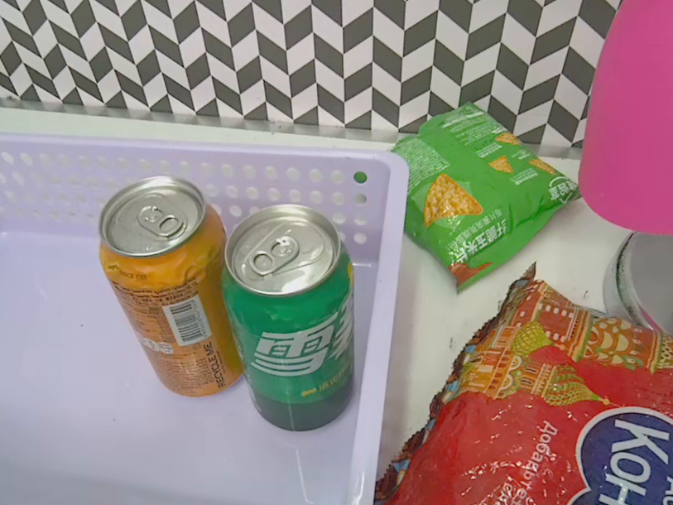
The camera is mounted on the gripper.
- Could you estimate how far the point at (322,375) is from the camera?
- About 28.9 centimeters.
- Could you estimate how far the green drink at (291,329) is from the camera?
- About 25.7 centimeters.
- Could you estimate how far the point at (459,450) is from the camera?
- About 27.8 centimeters.
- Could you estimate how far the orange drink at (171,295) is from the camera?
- About 27.6 centimeters.
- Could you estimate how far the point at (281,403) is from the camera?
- About 30.0 centimeters.
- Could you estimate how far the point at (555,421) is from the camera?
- About 28.1 centimeters.
